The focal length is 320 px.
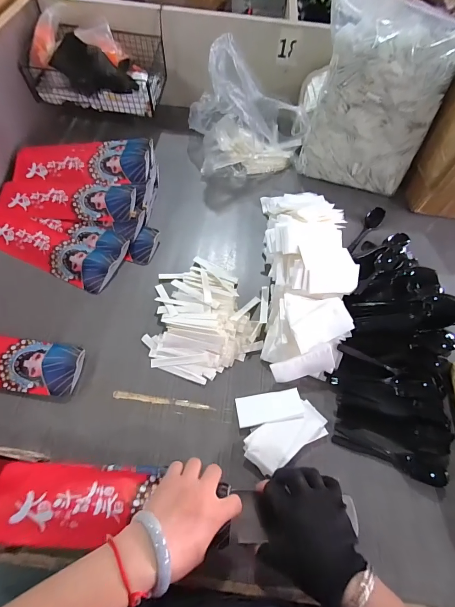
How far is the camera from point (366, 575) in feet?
1.060

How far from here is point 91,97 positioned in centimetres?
68.9

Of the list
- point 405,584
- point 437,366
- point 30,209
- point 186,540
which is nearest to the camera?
point 186,540

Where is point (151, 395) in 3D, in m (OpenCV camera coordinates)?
(-0.116, 0.139, 0.484)

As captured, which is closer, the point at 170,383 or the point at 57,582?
the point at 57,582

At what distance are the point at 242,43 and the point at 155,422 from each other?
2.588ft

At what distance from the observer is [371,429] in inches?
18.59

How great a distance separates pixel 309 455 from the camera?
455mm

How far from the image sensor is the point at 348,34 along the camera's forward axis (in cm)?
57.3

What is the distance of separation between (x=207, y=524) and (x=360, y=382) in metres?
0.296

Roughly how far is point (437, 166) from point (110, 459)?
0.765m

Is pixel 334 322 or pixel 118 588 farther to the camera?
pixel 334 322

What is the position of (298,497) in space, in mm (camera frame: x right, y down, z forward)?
(83, 226, 371)

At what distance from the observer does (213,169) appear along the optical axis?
71.1 centimetres

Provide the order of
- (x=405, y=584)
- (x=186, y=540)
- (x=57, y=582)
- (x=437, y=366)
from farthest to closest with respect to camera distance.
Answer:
(x=437, y=366) → (x=405, y=584) → (x=186, y=540) → (x=57, y=582)

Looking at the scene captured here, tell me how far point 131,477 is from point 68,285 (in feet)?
1.111

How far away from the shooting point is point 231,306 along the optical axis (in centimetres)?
52.3

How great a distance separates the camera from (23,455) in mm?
408

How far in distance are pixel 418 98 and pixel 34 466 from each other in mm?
853

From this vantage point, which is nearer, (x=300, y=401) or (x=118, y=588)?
(x=118, y=588)

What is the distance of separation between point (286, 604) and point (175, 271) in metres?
0.499

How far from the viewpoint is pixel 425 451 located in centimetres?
44.6

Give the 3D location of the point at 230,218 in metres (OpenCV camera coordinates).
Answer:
(0.007, -0.180, 0.671)
